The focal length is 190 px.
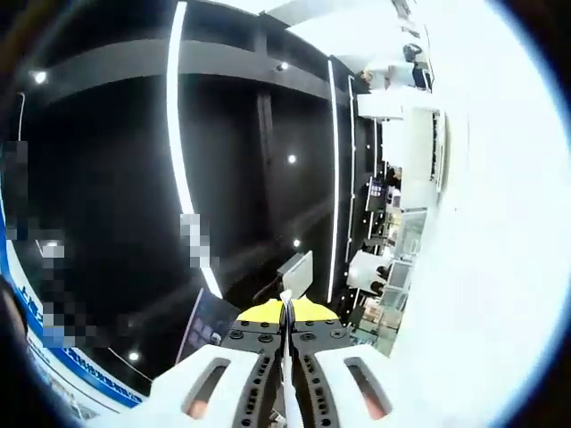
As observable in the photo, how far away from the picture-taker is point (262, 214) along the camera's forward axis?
294.7cm

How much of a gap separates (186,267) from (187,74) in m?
2.418

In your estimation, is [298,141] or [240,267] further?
[298,141]

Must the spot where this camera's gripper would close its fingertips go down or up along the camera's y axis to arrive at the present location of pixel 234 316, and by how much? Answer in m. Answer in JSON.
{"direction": "down", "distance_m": 0.381}

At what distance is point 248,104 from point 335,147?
7.922 ft

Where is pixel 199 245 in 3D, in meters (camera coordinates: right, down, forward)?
(-0.889, 0.300, 1.783)

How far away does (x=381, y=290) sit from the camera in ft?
9.793

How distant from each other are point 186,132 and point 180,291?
202.2 centimetres

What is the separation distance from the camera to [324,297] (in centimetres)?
510.8

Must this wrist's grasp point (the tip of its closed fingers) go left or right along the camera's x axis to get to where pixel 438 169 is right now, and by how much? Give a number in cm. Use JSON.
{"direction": "right", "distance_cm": 45.4}

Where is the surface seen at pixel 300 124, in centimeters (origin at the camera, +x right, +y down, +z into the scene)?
(26.3, -168.4, 314.8)

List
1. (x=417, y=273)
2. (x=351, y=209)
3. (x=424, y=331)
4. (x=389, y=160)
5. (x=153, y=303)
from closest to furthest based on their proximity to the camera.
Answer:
1. (x=424, y=331)
2. (x=417, y=273)
3. (x=389, y=160)
4. (x=153, y=303)
5. (x=351, y=209)

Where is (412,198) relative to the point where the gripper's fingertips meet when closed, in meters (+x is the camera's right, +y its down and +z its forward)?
(0.422, -0.117, 0.410)

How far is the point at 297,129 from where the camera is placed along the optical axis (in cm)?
312.1

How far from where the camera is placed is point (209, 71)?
1594 millimetres

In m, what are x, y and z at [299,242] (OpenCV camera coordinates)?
(0.265, 0.502, 3.671)

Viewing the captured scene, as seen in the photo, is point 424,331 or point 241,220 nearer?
point 424,331

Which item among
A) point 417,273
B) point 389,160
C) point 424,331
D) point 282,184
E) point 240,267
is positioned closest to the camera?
point 424,331

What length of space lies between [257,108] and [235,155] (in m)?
0.796

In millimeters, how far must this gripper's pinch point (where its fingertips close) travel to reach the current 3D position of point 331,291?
5907

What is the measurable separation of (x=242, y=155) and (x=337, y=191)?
2.677 m

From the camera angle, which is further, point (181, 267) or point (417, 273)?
point (181, 267)

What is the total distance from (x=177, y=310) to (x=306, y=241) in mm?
2854

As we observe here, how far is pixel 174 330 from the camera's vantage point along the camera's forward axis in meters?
2.015

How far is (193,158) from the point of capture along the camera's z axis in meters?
1.922

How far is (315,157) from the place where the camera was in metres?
3.698

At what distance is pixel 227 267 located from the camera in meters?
2.574
